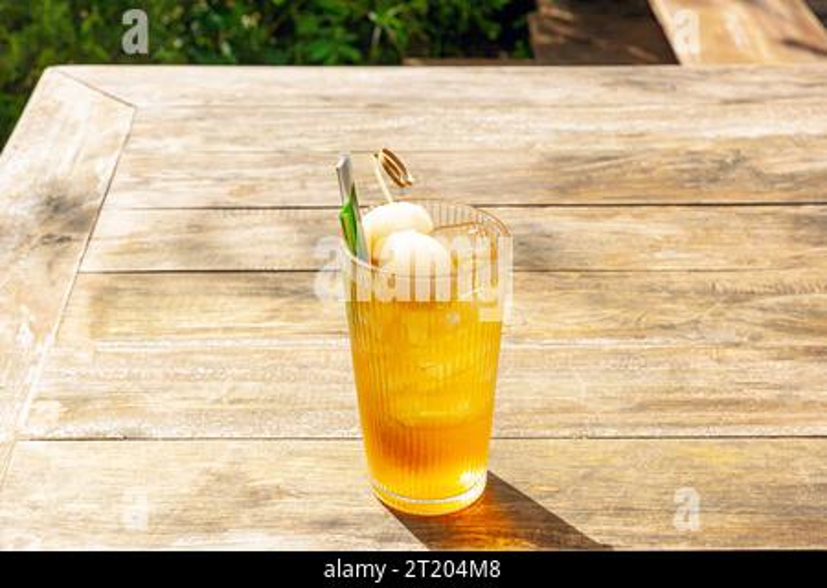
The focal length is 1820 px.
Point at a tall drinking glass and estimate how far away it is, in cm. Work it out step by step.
Position in the image: (430, 362)
Edge pixels: (416, 513), (445, 204)
Apparent size = √((445 − 416)² + (513 − 204)²) = 310 px
Physical size ≈ 15.5 cm
Distance = focal length × physical size / apparent size = 1820 × 15.5 / 310 = 91.0 cm
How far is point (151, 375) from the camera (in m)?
1.026
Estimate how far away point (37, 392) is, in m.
1.015
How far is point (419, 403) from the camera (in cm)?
90.9
